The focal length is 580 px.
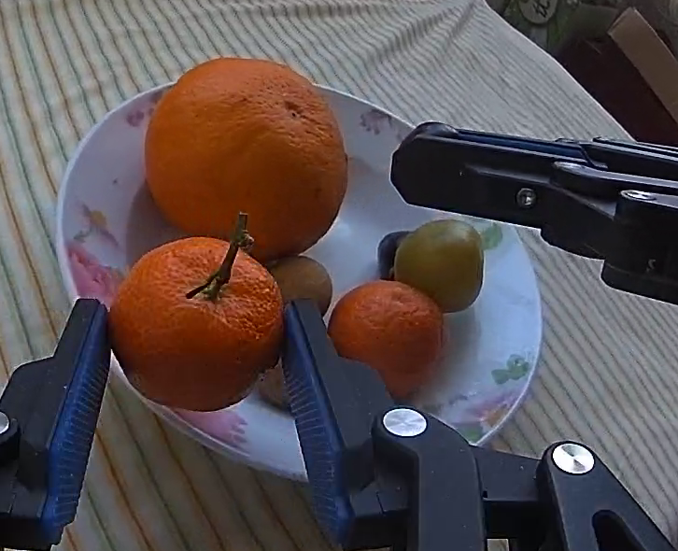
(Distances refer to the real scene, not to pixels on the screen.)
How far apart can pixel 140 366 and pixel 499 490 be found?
69 mm

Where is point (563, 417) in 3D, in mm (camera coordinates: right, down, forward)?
(98, 63, 229)

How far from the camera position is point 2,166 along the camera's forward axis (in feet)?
0.629

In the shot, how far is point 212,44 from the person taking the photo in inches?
11.67

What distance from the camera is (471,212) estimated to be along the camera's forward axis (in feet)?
0.476

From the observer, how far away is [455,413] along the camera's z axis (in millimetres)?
176

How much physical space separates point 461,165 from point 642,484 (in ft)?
0.614

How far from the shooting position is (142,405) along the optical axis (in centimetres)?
16.3

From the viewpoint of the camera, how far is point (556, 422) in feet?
0.741

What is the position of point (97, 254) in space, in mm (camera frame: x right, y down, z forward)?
(-71, -5, 160)

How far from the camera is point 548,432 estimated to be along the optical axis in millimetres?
221

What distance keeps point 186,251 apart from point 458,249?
106 mm

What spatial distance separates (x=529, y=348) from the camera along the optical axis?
0.197 m

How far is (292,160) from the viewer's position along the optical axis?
17.0cm

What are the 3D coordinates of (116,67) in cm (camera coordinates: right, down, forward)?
(-10.8, -10.1, 25.3)

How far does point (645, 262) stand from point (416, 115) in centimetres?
25.2

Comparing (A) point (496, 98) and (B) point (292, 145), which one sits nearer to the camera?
(B) point (292, 145)

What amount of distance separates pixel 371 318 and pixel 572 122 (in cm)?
31.0

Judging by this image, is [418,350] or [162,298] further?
[418,350]

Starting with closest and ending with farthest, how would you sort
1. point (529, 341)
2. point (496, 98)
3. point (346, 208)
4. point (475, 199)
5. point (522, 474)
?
1. point (522, 474)
2. point (475, 199)
3. point (529, 341)
4. point (346, 208)
5. point (496, 98)

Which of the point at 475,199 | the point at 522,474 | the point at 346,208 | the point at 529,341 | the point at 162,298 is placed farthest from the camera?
the point at 346,208

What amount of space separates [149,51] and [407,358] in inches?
8.23

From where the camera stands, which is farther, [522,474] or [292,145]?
[292,145]
